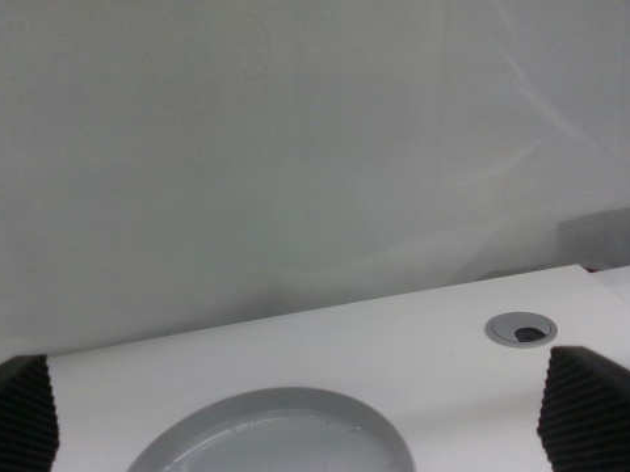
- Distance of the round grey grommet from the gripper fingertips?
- about 449 mm
